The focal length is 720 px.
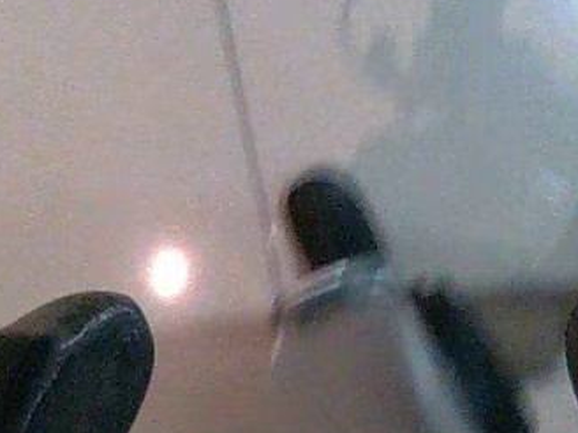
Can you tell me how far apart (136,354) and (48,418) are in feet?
0.098

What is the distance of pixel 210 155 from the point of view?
0.602 meters

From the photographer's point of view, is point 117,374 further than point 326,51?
No

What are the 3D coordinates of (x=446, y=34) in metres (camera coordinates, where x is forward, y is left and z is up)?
(0.587, -0.129, 0.148)

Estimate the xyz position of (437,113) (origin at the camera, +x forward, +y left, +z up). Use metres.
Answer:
(0.596, -0.124, 0.085)

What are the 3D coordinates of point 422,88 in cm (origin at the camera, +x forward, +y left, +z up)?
(59.3, -11.0, 10.5)

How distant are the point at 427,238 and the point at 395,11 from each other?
18.9 cm

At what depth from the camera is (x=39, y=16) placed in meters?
0.591

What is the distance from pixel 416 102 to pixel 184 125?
0.634ft

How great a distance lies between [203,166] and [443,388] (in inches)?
16.64

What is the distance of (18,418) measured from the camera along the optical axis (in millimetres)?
67

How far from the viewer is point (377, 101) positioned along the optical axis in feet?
1.953

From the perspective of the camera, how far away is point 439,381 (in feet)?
0.689

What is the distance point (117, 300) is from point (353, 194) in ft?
1.536

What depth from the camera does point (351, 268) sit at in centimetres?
30.4

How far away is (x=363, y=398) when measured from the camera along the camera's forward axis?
7.73 inches

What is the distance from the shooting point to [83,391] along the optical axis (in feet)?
0.266

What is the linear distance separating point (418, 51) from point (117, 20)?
0.808ft

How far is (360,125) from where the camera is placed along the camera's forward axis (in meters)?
0.598
